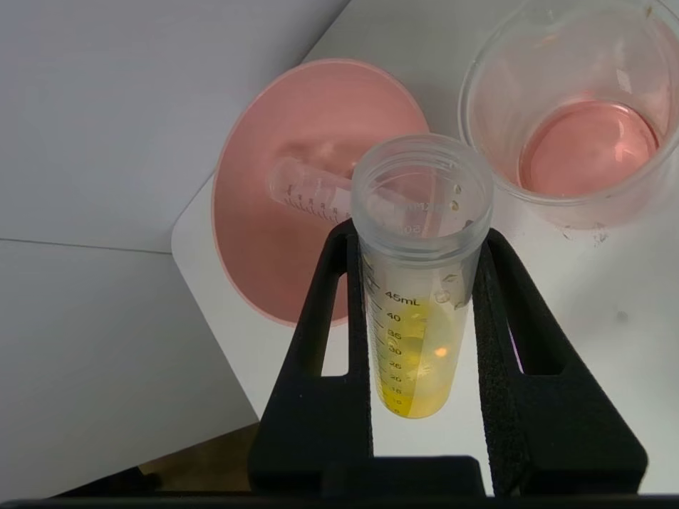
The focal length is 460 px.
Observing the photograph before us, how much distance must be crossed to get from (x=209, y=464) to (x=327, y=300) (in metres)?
1.500

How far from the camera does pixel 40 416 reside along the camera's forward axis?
0.500 m

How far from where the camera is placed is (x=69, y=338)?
0.446 metres

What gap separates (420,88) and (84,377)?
17.55 inches

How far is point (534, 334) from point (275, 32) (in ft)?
1.021

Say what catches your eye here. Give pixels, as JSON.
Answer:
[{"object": "yellow-pigment clear tube", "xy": [418, 311]}]

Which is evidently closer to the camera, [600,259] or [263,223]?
[600,259]

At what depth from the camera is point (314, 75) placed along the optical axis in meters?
0.264

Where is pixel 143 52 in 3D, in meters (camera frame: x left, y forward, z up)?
(0.120, 0.292, 0.125)

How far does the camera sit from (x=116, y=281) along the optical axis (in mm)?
429

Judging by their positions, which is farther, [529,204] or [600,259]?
[529,204]

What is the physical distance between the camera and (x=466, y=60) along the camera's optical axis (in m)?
0.288

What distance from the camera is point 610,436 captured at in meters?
0.064

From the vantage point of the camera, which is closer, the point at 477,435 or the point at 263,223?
the point at 477,435

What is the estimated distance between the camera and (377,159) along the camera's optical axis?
0.115 m

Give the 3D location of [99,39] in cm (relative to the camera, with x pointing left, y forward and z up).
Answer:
(13.7, 27.3, 12.4)

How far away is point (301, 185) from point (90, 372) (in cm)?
35.7

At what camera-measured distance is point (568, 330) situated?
0.245m
